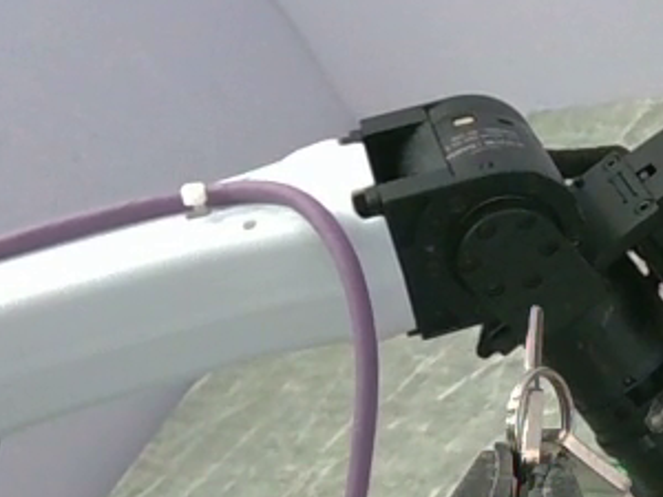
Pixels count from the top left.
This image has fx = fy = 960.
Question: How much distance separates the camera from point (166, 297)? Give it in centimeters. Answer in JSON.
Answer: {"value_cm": 32.9}

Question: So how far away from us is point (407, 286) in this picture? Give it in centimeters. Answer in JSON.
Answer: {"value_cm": 32.4}

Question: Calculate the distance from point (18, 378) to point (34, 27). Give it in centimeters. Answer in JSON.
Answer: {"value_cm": 62.8}

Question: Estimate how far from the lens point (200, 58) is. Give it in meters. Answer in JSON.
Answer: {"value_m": 1.005}

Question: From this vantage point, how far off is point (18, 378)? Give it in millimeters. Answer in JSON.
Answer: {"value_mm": 339}

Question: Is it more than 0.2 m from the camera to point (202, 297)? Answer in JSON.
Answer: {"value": true}

